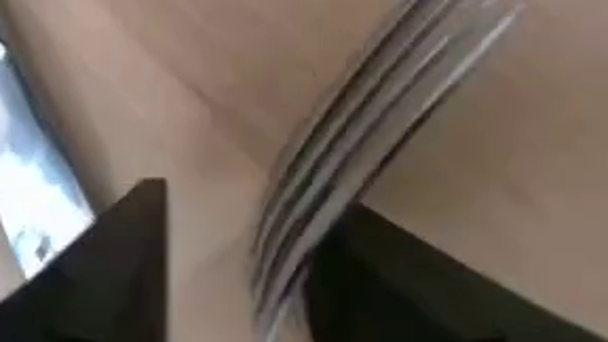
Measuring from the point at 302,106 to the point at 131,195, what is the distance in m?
0.038

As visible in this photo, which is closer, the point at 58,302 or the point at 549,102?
the point at 58,302

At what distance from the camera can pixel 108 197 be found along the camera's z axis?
127 mm

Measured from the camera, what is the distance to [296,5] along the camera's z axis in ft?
0.365

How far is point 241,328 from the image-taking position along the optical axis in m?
0.135

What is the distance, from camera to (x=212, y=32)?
0.114m

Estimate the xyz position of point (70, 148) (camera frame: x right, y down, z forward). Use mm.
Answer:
(-44, -4, 124)

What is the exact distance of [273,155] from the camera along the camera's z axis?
4.79 inches

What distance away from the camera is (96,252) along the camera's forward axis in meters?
0.074

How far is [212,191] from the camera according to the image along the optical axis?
12.5cm

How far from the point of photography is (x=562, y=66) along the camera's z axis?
0.369ft

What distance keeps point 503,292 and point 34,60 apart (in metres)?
0.087

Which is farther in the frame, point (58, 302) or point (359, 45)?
point (359, 45)

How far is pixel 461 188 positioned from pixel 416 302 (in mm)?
52

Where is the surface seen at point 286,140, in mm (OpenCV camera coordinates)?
(-3, -5, 120)

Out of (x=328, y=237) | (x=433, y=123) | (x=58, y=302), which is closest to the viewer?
(x=58, y=302)

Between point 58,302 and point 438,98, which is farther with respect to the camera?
point 438,98

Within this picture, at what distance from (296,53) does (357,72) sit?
1.1 centimetres

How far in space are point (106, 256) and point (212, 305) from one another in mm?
64

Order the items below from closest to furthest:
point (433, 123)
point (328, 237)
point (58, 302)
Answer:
point (58, 302) < point (328, 237) < point (433, 123)

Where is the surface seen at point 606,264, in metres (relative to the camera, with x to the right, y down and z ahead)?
(0.048, 0.015, 0.124)

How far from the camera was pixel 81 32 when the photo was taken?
11.6cm

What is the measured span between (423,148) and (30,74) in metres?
0.070
